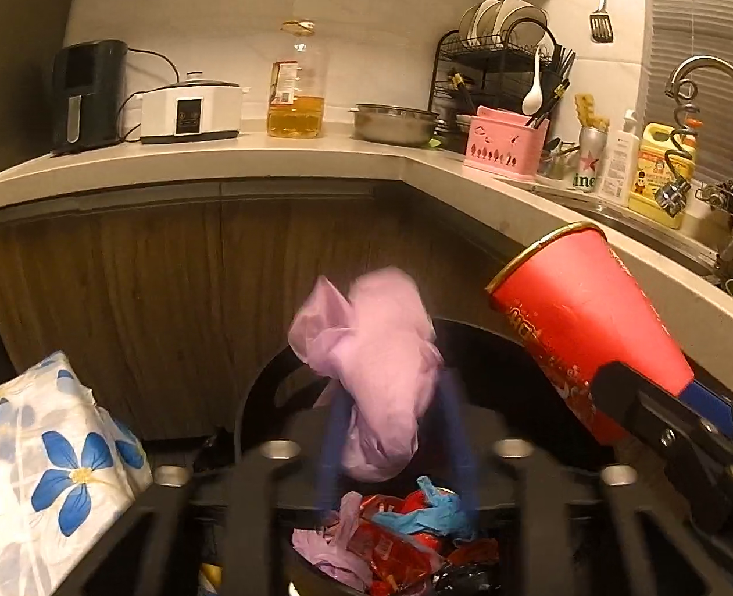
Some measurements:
Question: Work out how far pixel column 461, row 331 is from the camera's viewpoint.
A: 505 mm
B: 898 mm
C: 284 mm
D: 160 mm
Answer: C: 284 mm

Question: Work out how far the oil bottle at column 296, row 83 is from the camera's viewpoint.
A: 460 mm
B: 1426 mm
C: 810 mm
Answer: C: 810 mm

Question: Work out how far the L-shaped bench at column 257, row 159 is from the camera's viewpoint.
A: 566 mm
B: 314 mm
Answer: A: 566 mm

Question: Work out how far pixel column 308, row 84 is from the camera's viewpoint.
A: 1445 mm
B: 833 mm
Answer: B: 833 mm

Question: Work out how far pixel column 485, row 479 is from the camera's viewpoint.
A: 46 mm
B: 30 mm
C: 70 mm
Answer: C: 70 mm

